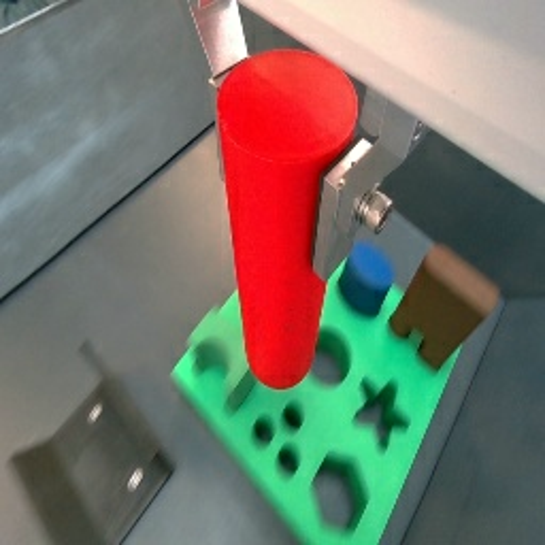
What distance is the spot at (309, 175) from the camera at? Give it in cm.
11.3 cm
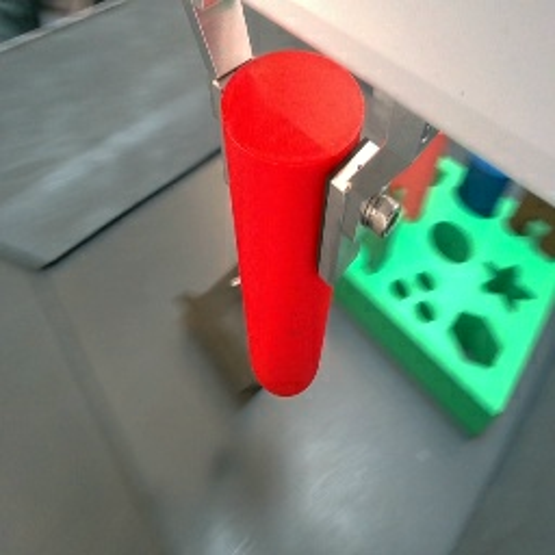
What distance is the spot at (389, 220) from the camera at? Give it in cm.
10.9 cm
